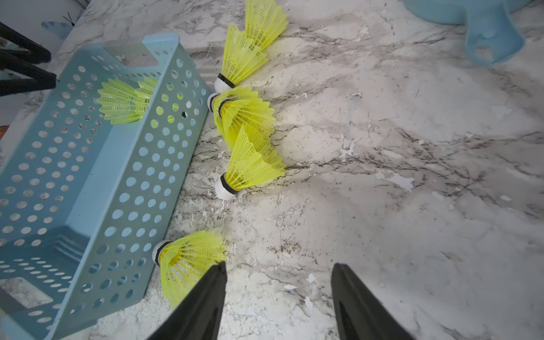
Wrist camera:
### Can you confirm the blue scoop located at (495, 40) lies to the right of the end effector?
yes

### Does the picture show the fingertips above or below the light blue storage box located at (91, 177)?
The fingertips appear below the light blue storage box located at (91, 177) in the picture.

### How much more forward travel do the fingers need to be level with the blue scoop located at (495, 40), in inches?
That'd be 5.5 inches.

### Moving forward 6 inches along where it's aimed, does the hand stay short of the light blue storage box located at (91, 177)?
yes

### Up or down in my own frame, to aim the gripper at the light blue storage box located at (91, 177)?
The gripper should go down.

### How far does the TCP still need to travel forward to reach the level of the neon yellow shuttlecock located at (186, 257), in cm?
7.1 centimeters ahead.

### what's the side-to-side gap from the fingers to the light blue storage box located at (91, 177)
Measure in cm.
From here, 29.0 centimeters left.

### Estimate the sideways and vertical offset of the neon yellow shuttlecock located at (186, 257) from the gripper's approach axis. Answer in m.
You'd move 0.089 meters left and 0.073 meters down.

